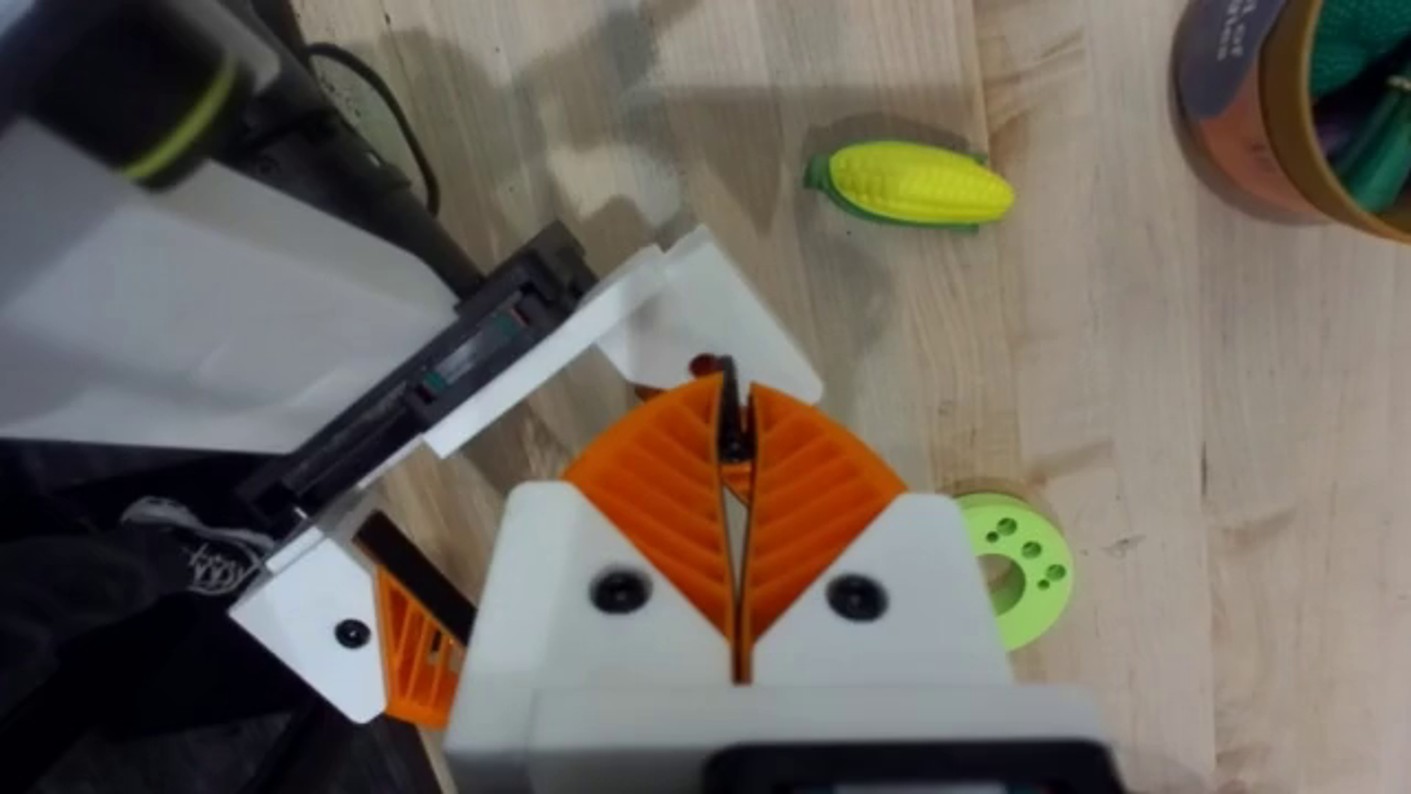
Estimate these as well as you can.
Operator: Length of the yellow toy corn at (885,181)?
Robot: approximately 0.087 m
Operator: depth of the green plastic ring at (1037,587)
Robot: approximately 0.402 m
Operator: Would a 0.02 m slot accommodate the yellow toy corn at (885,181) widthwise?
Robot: no
